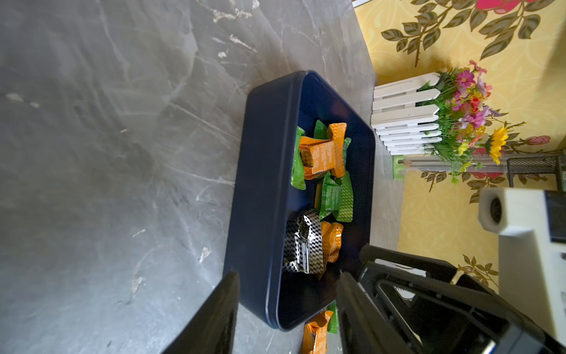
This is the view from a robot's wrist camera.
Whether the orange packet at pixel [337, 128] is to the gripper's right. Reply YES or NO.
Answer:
YES
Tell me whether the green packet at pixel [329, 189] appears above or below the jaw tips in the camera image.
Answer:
above
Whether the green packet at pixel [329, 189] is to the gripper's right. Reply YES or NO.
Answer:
YES
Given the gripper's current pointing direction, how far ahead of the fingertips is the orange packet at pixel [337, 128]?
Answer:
roughly 19.0 cm
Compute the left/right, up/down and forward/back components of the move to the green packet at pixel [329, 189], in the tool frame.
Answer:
5.9 cm right / 5.0 cm down / 16.1 cm forward
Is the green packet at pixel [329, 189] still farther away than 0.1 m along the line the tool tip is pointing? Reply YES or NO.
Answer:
YES
